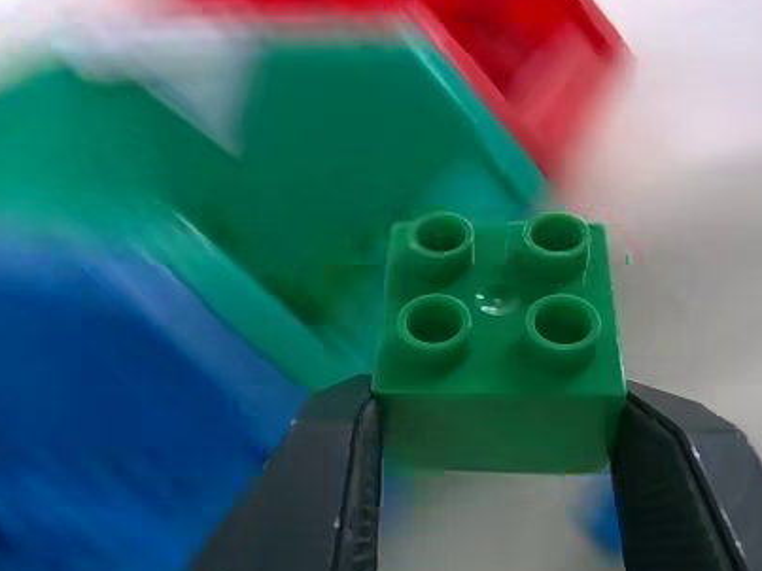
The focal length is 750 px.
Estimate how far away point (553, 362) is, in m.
0.095
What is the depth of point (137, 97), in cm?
26.6
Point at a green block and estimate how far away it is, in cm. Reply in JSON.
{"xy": [503, 337], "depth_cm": 10.1}
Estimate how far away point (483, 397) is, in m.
0.096
